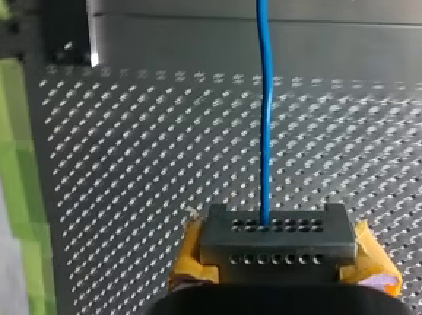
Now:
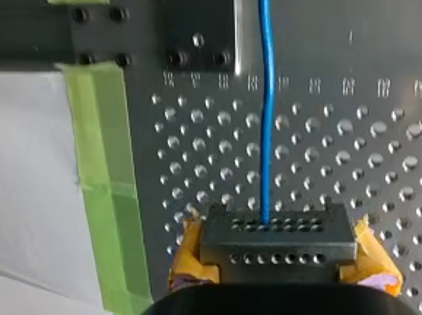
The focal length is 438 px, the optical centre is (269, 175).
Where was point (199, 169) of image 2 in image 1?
[76, 128]
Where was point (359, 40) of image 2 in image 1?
[165, 48]
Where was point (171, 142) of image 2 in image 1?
[54, 112]
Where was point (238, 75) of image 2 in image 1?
[95, 67]
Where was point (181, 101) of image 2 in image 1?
[61, 84]
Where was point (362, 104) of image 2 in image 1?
[171, 85]
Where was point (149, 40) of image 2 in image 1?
[37, 44]
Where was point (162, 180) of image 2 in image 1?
[51, 136]
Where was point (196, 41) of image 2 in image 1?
[68, 46]
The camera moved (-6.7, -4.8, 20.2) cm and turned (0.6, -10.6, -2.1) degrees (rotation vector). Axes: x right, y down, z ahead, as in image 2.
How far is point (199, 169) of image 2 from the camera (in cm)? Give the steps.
Match in image 1: (76, 128)
Lens distortion: small
Without the rotation = (76, 128) rotated by (-0.6, 10.6, 2.1) degrees = (168, 130)
Disparity in y = 130 − 169 = -39 px
Pixels from centre = 130 − 175 = -45 px
Depth = (focal length × move down − pixels from centre × move ahead) / disparity = (438 × (-4.8) − (-45) × 20.2) / (-39) = (-2102.4 − (-909)) / (-39) = -1193.4 / (-39) = 30.6 cm
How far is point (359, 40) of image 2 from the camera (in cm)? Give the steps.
Match in image 1: (165, 48)
Lens distortion: small
Without the rotation = (165, 48) rotated by (-0.6, 10.6, 2.1) degrees = (253, 54)
Disparity in x = 253 − 359 = -106 px
Pixels from centre = 253 − 269 = -16 px
Depth = (focal length × move right − pixels from centre × move ahead) / disparity = (438 × (-6.7) − (-16) × 20.2) / (-106) = (-2934.6 − (-323.2)) / (-106) = -2611.4 / (-106) = 24.6 cm
